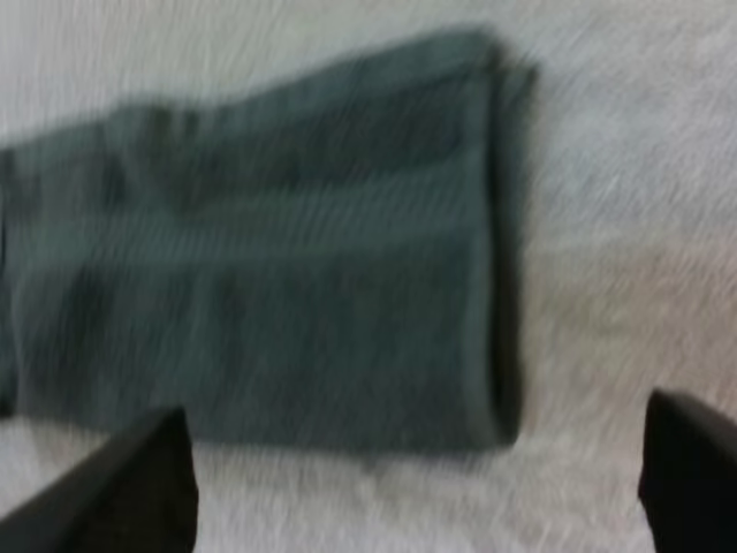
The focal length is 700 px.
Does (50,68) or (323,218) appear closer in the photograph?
(323,218)

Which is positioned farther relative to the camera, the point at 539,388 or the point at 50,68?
the point at 50,68

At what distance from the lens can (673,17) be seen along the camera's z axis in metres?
0.214

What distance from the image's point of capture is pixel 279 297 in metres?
0.277

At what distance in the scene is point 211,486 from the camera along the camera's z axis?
297mm

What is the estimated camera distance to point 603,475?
215 mm

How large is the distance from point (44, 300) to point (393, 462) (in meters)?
0.198

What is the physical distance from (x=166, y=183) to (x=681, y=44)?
0.698 feet

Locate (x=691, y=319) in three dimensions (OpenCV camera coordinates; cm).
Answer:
(9.2, 0.9, 20.6)

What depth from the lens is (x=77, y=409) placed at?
13.19 inches

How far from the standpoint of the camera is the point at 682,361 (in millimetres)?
206

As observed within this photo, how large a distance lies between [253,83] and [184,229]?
6.9cm

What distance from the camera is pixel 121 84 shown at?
13.34 inches

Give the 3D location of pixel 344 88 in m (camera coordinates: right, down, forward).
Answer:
(-0.012, -0.077, 0.272)

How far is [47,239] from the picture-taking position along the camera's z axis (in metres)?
0.357

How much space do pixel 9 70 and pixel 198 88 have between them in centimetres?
14.4

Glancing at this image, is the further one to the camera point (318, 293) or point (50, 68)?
point (50, 68)

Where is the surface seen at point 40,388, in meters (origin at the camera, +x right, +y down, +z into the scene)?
(-0.164, 0.050, 0.345)

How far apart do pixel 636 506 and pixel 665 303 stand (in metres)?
0.061

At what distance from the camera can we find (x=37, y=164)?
369 millimetres

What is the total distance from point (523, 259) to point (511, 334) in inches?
0.99
